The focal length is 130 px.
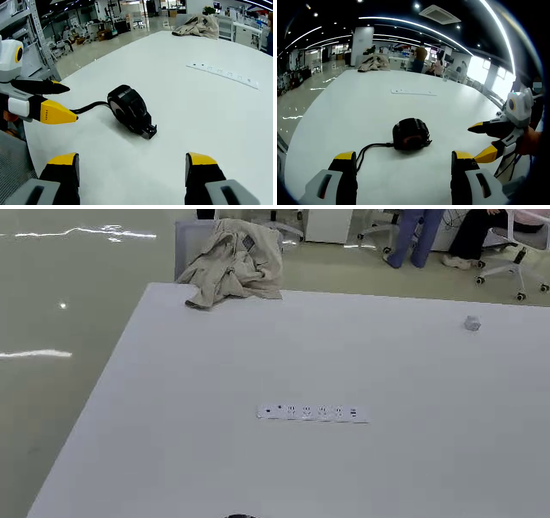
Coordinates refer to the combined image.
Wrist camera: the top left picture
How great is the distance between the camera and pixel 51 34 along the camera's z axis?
4332mm

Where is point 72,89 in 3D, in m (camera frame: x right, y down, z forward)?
(-0.242, -0.046, 0.439)

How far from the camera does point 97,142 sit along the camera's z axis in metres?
0.257

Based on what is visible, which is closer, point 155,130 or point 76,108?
point 155,130

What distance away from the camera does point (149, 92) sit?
0.360 metres

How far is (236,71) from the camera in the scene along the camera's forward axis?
379mm

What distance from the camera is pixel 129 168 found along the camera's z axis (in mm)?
207

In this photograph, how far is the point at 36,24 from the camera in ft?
1.868

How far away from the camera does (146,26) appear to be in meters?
4.766

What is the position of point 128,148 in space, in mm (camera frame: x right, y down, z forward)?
(-15, 91, 238)

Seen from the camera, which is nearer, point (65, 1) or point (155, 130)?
point (155, 130)

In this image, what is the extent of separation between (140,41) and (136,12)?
216.88 inches

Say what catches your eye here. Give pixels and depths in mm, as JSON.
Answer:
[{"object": "hook", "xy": [149, 130], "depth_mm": 249}]

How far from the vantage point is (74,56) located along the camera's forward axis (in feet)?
11.021

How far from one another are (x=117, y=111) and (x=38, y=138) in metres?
0.261

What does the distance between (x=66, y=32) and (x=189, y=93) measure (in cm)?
471.1

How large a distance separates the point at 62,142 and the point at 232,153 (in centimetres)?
37.6

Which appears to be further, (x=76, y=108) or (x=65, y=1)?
(x=65, y=1)
